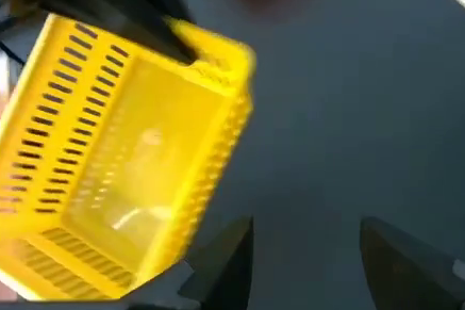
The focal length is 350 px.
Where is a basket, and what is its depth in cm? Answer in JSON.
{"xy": [103, 156], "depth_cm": 22.4}
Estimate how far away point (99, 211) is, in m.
0.225
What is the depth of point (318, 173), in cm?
30.4
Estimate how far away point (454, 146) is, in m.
0.289
